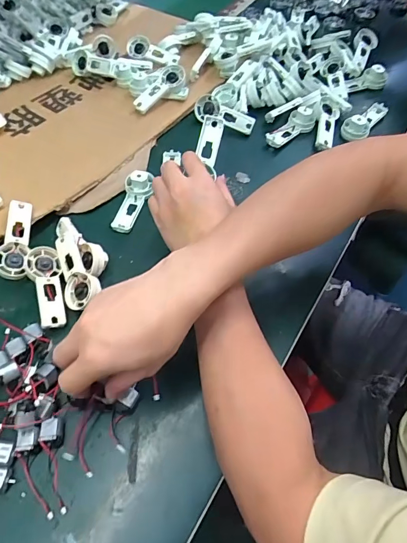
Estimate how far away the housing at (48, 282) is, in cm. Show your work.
Edge pixels: (40, 246), (50, 328)
Actual size ~ 9.1 cm
Size in the image = sqrt((50 - 40)**2 + (328 - 246)**2) = 83 px
Focal length ~ 380 px
Distance = focal length * actual size / size in the image = 380 * 9.1 / 83 = 41.7 cm
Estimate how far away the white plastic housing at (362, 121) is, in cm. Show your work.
Edge pixels: (340, 135), (388, 108)
Actual size ~ 8.4 cm
Size in the image = sqrt((388 - 340)**2 + (135 - 108)**2) = 55 px
Distance = focal length * actual size / size in the image = 380 * 8.4 / 55 = 58.0 cm
